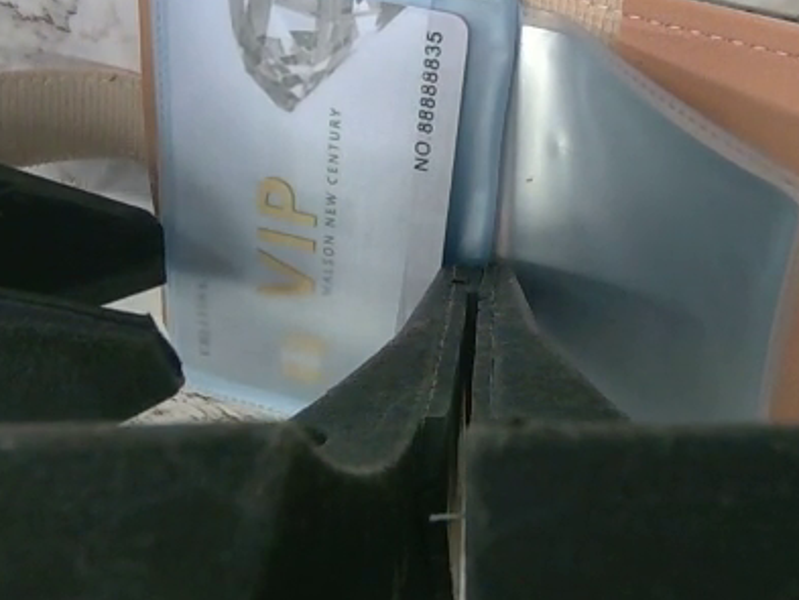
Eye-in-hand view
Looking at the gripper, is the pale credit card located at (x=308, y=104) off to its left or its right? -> left
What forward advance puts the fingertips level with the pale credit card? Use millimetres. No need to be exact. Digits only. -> 21
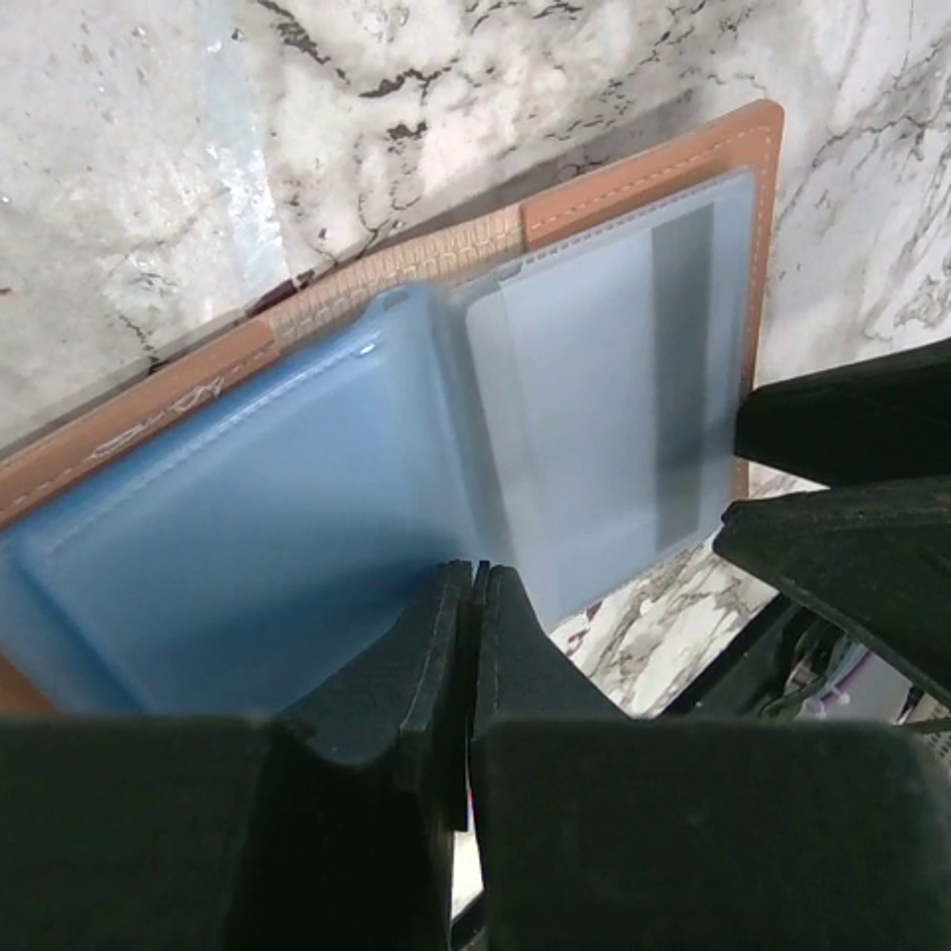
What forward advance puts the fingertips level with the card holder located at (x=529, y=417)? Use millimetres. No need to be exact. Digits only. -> 17
